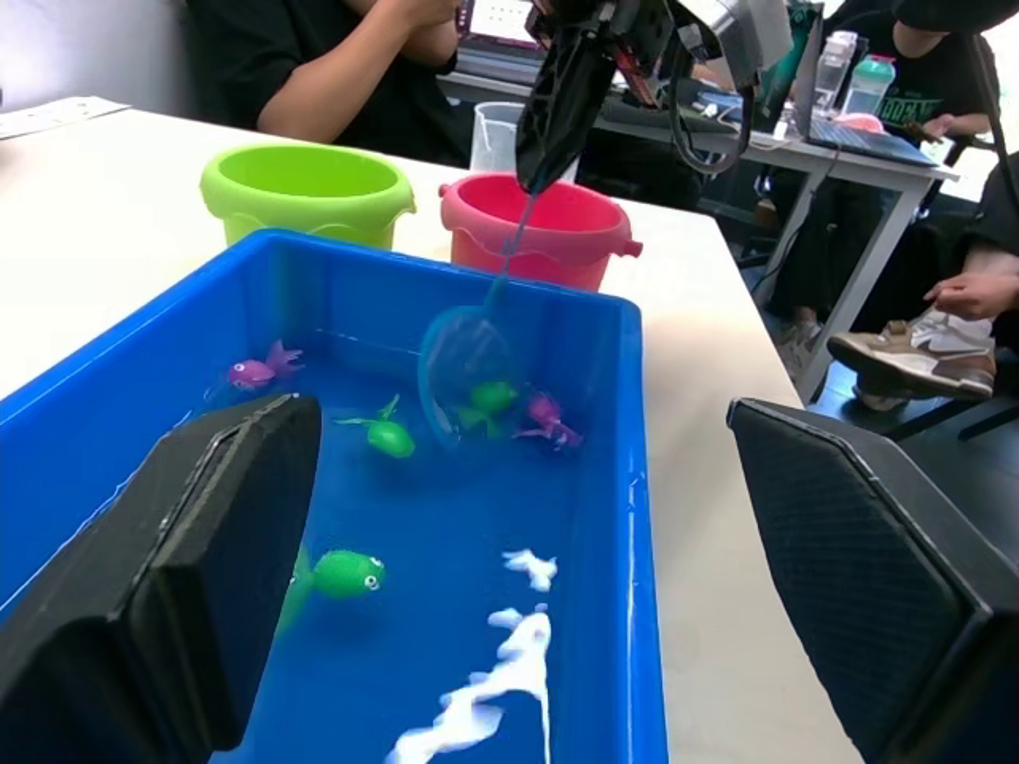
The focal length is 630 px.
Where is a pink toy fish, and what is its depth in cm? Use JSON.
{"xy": [249, 374], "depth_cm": 27.6}
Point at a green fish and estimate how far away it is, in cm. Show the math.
Pixel: (344, 573)
Endpoints: (314, 574), (384, 574)
Apparent size = 384 - 314 = 70 px
Physical size ≈ 2.1 cm
Depth = focal length * physical size / apparent size = 630 * 2.1 / 70 = 18.9 cm
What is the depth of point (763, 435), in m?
0.085
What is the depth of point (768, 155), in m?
1.200
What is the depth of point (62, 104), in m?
0.681
